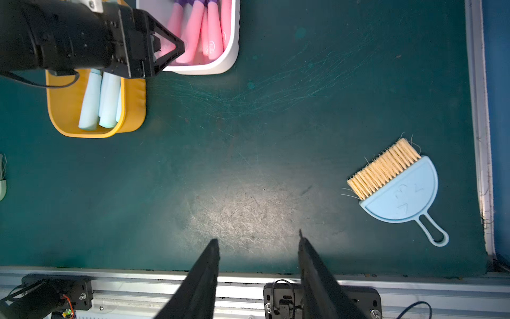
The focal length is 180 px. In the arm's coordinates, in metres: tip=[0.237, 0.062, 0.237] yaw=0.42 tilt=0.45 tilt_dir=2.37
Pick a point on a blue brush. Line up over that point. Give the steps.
Blue brush: pixel (400, 187)
Going straight down, the gripper lands at: (279, 175)
Error right in the picture ≈ 0.193 m
Error up in the picture ≈ -0.011 m
Picture right, in the arm's axes = (cos(yaw), sin(yaw)) = (cos(0.42), sin(0.42)) = (0.913, 0.408)
Picture up, in the arm's axes = (-sin(yaw), cos(yaw)) = (-0.408, 0.913)
Move = error right × picture right + error up × picture up = 0.193 × (0.913, 0.408) + (-0.011) × (-0.408, 0.913) = (0.181, 0.069) m
Goal = tip + move = (0.237, 0.062) + (0.181, 0.069) = (0.418, 0.131) m
Length of the move = √(0.181² + 0.069²) = 0.194 m
Lined up to begin with (within 0.02 m)? 0.194 ≥ 0.02, so no
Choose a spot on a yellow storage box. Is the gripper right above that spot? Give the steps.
Yellow storage box: pixel (132, 110)
Going straight down, the gripper lands at: (279, 175)
Error right in the picture ≈ -0.259 m
Error up in the picture ≈ 0.106 m
Picture right, in the arm's axes = (cos(yaw), sin(yaw)) = (cos(0.42), sin(0.42)) = (0.913, 0.408)
Picture up, in the arm's axes = (-sin(yaw), cos(yaw)) = (-0.408, 0.913)
Move = error right × picture right + error up × picture up = -0.259 × (0.913, 0.408) + 0.106 × (-0.408, 0.913) = (-0.280, -0.009) m
Goal = tip + move = (0.237, 0.062) + (-0.280, -0.009) = (-0.043, 0.053) m
Length of the move = √((-0.280)² + (-0.009)²) = 0.280 m
Lined up (within 0.02 m)? 0.280 ≥ 0.02, so no
